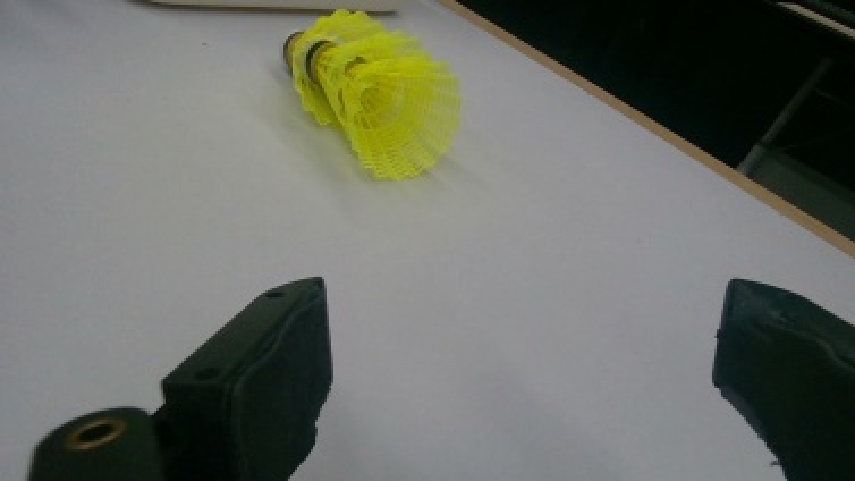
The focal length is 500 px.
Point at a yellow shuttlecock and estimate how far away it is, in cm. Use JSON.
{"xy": [379, 91], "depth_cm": 26.4}
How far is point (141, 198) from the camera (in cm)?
19.8
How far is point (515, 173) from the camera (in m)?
0.308
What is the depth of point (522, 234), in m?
0.262
